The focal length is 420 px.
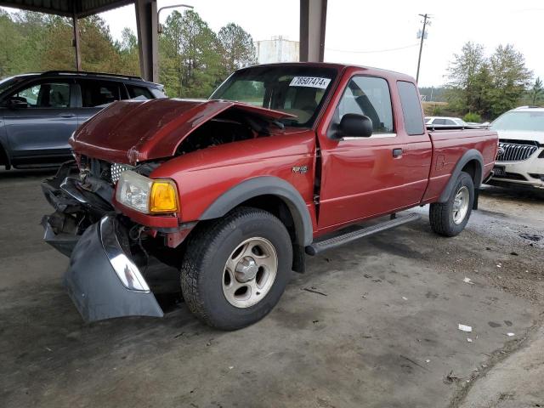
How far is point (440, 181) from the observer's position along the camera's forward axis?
4816 mm

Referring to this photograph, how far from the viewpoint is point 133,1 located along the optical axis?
54.4 feet

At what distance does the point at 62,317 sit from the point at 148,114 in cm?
160

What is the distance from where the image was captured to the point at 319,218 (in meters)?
3.37

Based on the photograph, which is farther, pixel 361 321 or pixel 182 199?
pixel 361 321

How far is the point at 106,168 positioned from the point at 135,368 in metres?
1.46

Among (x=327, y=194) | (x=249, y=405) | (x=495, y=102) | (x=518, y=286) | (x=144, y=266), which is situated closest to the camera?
(x=249, y=405)

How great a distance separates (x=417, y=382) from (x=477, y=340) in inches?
31.2

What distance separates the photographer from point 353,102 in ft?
11.8

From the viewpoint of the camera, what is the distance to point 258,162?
2.83m

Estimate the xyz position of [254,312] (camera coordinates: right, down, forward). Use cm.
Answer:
(-12, 77, 297)

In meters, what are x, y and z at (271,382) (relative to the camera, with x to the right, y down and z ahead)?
(0.00, 1.03, 2.39)

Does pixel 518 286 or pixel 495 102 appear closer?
pixel 518 286

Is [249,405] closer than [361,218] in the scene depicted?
Yes

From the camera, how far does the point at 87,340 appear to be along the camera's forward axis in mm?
2750

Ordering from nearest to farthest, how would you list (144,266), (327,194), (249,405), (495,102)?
(249,405) → (144,266) → (327,194) → (495,102)

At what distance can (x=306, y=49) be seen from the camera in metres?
9.72

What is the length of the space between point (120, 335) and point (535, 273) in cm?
406

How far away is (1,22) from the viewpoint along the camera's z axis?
41750 millimetres

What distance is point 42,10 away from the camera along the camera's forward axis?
61.3ft

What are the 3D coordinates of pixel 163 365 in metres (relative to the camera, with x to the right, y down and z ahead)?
(-0.65, 0.97, 2.51)

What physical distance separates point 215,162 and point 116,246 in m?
0.77

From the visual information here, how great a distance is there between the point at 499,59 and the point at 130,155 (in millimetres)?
49955
